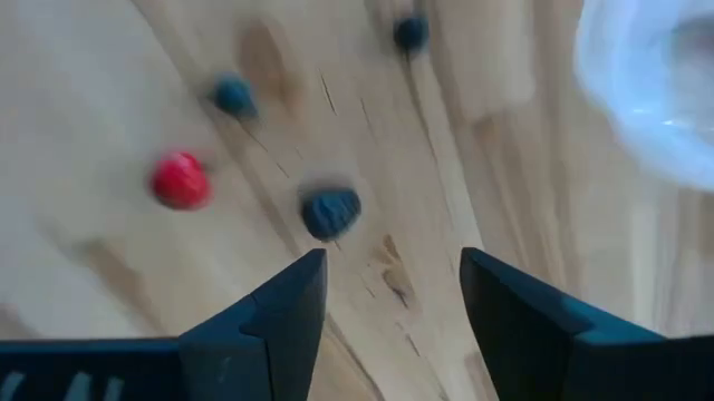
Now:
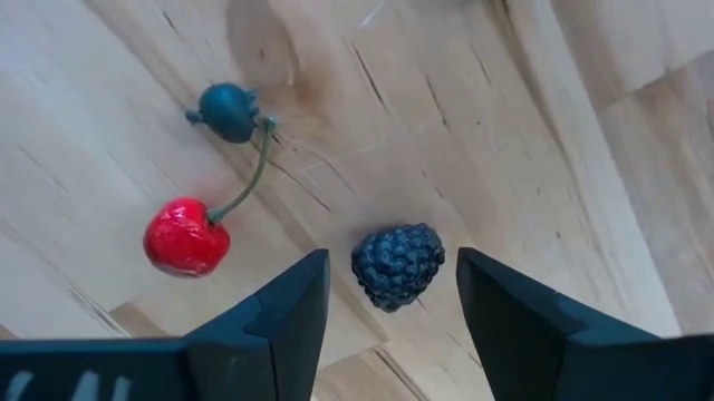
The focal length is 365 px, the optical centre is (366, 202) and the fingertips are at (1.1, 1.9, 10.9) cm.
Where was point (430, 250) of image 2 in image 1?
[353, 205]
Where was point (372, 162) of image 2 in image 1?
[321, 147]
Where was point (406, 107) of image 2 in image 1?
[347, 114]
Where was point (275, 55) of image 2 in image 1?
[267, 66]
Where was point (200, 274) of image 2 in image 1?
[190, 211]
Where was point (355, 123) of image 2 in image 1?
[313, 119]
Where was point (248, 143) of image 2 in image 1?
[238, 122]
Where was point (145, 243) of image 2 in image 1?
[147, 183]
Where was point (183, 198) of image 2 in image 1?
[184, 154]
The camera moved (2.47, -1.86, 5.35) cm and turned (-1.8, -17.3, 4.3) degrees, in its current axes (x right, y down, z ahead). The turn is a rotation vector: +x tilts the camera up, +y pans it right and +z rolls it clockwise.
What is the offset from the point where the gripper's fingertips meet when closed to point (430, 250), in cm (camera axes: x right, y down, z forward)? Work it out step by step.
In image 1: (353, 205)
Lens distortion: small
With the camera's turn undone = (353, 205) rotated by (1.8, 17.3, -4.3) degrees = (465, 190)
Disparity in y = 190 − 250 = -60 px
Pixels from centre = 190 − 202 = -12 px
Depth = (focal length × move down − pixels from centre × move ahead) ÷ disparity = (365 × (-1.86) − (-12) × 5.35) ÷ (-60) = (-678.9 − (-64.2)) ÷ (-60) = -614.7 ÷ (-60) = 10.2 cm
Right of the camera = (x − centre x) × depth ÷ focal length = (430 − 366) × 10.2 ÷ 365 = 1.8 cm
Down from the camera = (y − centre y) × depth ÷ focal length = (250 − 202) × 10.2 ÷ 365 = 1.3 cm
From the fingertips = (right, down, depth) − fingertips = (1.8, 1.3, 10.2) − (1.1, 1.9, 10.9) = (0.7, -0.6, -0.7) cm
Would the fingertips close on that exact spot? yes
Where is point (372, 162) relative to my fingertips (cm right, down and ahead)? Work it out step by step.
In image 1: (321, 147)
Lens distortion: small
With the camera's turn undone = (321, 147) rotated by (1.8, 17.3, -4.3) degrees = (428, 134)
Disparity in x = 428 − 372 = 56 px
Pixels from centre = 428 − 366 = 62 px
Depth = (focal length × move right − pixels from centre × move ahead) ÷ disparity = (365 × 2.47 − 62 × 5.35) ÷ 56 = (901.55 − 331.7) ÷ 56 = 569.85 ÷ 56 = 10.2 cm
Right of the camera = (x − centre x) × depth ÷ focal length = (372 − 366) × 10.2 ÷ 365 = 0.2 cm
Down from the camera = (y − centre y) × depth ÷ focal length = (162 − 202) × 10.2 ÷ 365 = -1.1 cm
From the fingertips = (right, down, depth) − fingertips = (0.2, -1.1, 10.2) − (1.1, 1.9, 10.9) = (-0.9, -3.0, -0.7) cm
Would the fingertips close on that exact spot? no
